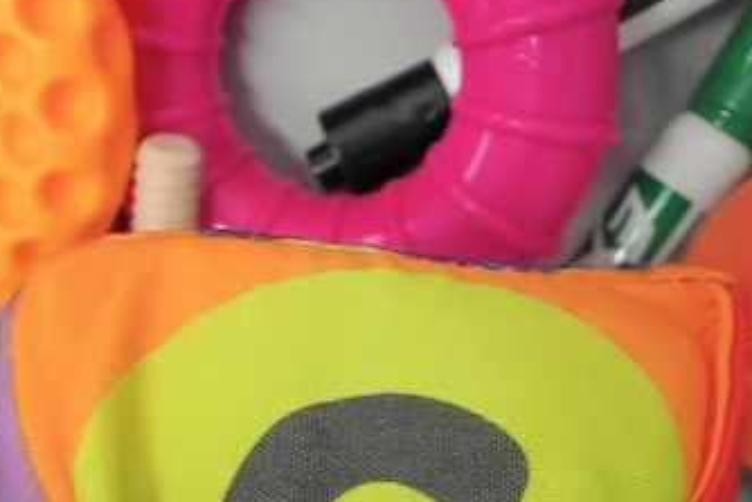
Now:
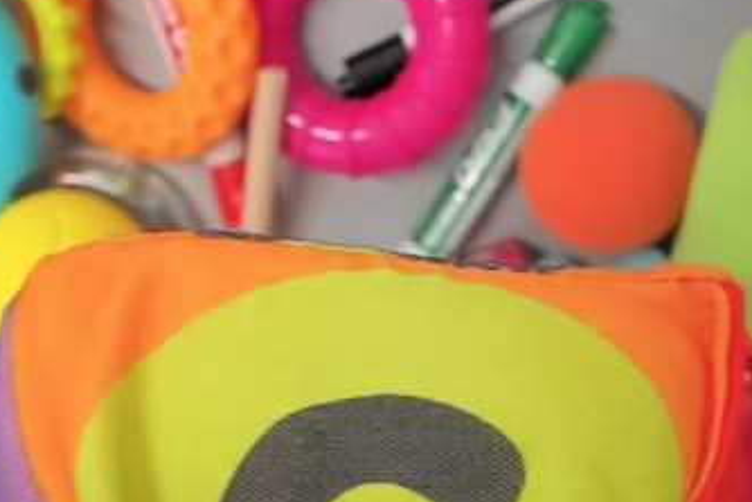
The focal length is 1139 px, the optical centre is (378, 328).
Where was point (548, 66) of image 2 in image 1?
[721, 122]
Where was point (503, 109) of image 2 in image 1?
[634, 208]
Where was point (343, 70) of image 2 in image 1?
[318, 136]
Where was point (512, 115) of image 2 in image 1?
[650, 221]
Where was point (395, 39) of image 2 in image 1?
[422, 73]
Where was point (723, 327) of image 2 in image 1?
moved
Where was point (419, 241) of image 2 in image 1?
hidden
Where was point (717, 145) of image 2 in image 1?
out of view
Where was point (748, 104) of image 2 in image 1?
out of view
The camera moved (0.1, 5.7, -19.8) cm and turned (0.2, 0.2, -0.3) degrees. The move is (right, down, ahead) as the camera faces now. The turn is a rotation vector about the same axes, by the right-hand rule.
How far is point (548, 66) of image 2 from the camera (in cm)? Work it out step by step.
Match in image 1: (721, 122)
Lens distortion: small
Corrected for the turn = (721, 122) rotated by (-0.2, -0.2, 0.3) degrees = (718, 128)
Disparity in x = 718 - 548 = 170 px
Pixels from centre = 718 - 378 = 340 px
Depth = (focal length · move right - pixels from centre · move ahead) / disparity = (1139 · 0.1 - 340 · (-19.8)) / 170 = (113.9 - (-6732)) / 170 = 6845.9 / 170 = 40.3 cm
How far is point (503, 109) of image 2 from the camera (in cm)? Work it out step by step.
Match in image 1: (634, 208)
Lens distortion: small
Corrected for the turn = (634, 208) rotated by (-0.2, -0.2, 0.3) degrees = (630, 213)
Disparity in x = 630 - 503 = 127 px
Pixels from centre = 630 - 378 = 252 px
Depth = (focal length · move right - pixels from centre · move ahead) / disparity = (1139 · 0.1 - 252 · (-19.8)) / 127 = (113.9 - (-4989.6)) / 127 = 5103.5 / 127 = 40.2 cm
